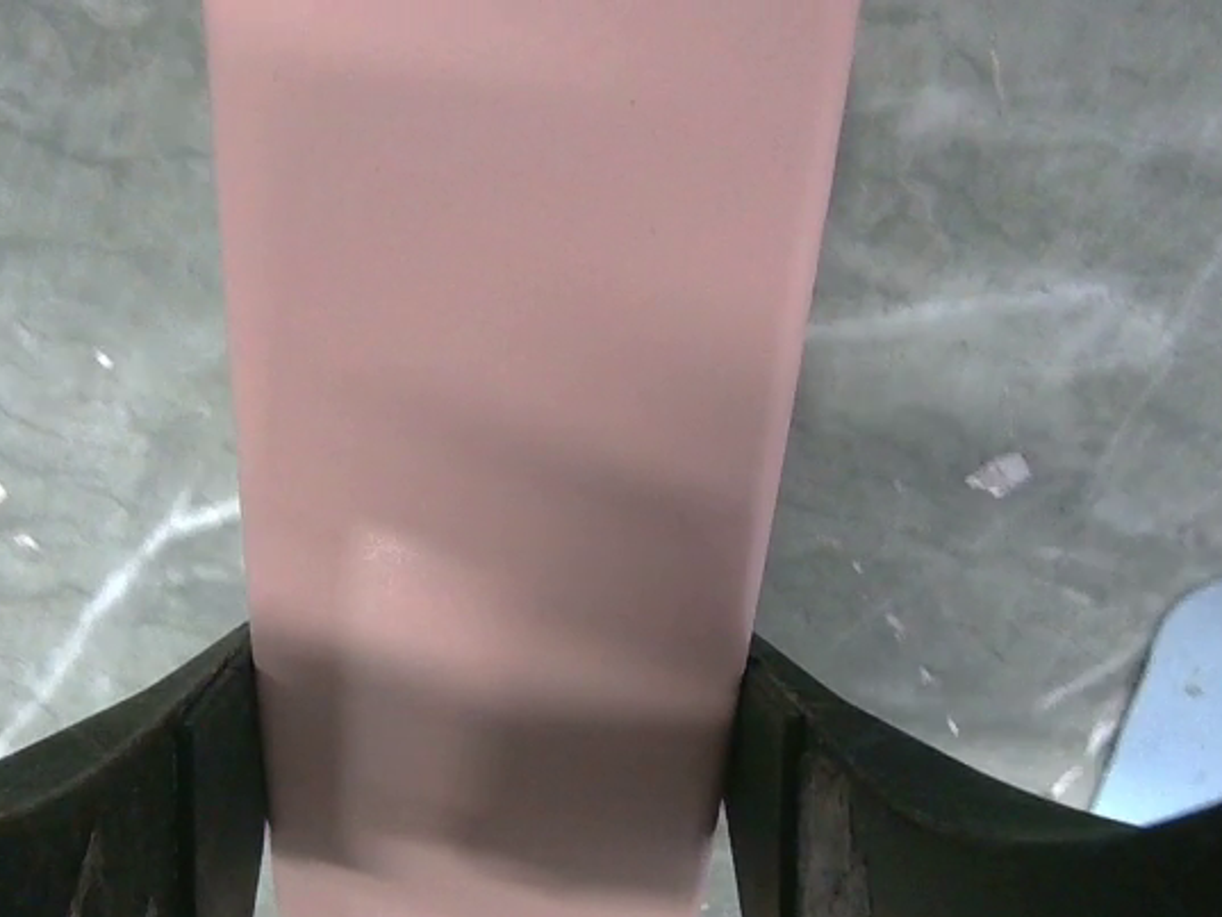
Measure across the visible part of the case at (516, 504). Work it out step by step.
Actual size ≈ 6.8 cm
Opposite edges: (242, 504), (774, 504)
Apparent size = 774 - 242 = 532 px
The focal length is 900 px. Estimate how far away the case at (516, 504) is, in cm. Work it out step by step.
Distance = focal length * actual size / apparent size = 900 * 6.8 / 532 = 11.5 cm
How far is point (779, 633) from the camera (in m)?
0.151
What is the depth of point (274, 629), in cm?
12.2
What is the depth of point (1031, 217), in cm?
12.3
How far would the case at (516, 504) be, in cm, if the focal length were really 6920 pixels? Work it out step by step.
Distance = focal length * actual size / apparent size = 6920 * 6.8 / 532 = 88.5 cm
